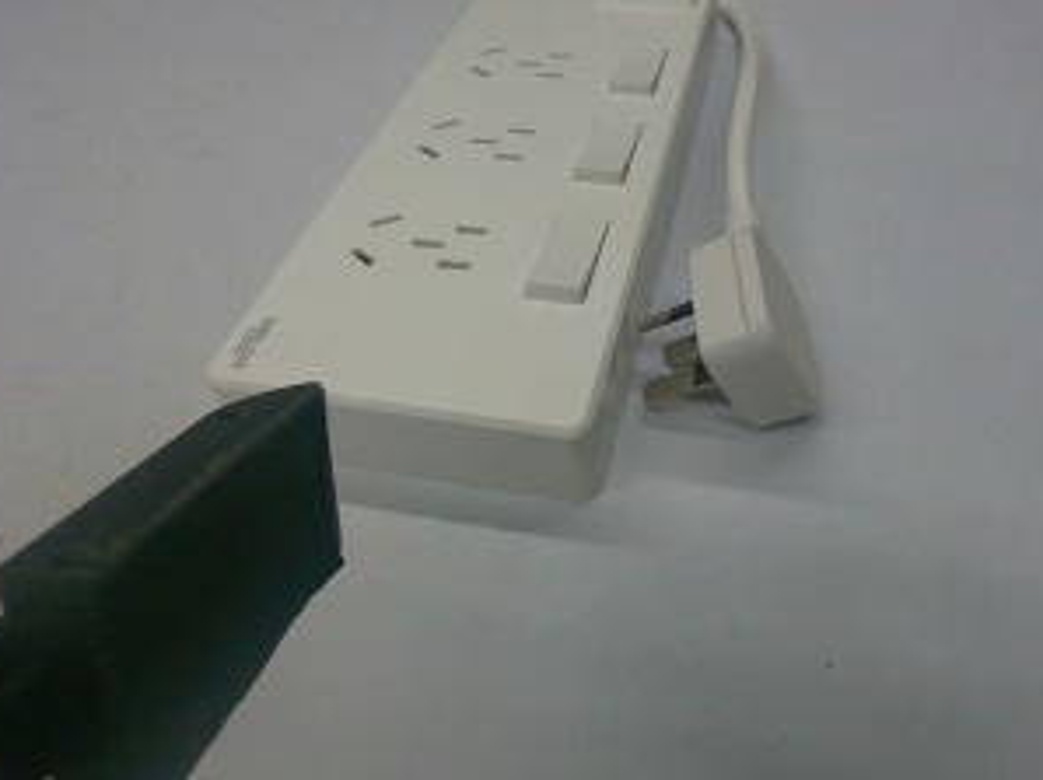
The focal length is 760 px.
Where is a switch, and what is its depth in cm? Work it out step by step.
Location: (558, 281)
Opposite edges: (539, 250), (592, 268)
Size in the image = sqrt((592 - 539)^2 + (268 - 250)^2) = 56 px
True size ≈ 1.4 cm
Depth = focal length * true size / size in the image = 760 * 1.4 / 56 = 19.0 cm
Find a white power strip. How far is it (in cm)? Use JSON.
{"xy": [449, 302], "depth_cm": 17.4}
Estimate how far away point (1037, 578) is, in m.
0.15
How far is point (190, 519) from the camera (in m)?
0.06
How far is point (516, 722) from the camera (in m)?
0.14
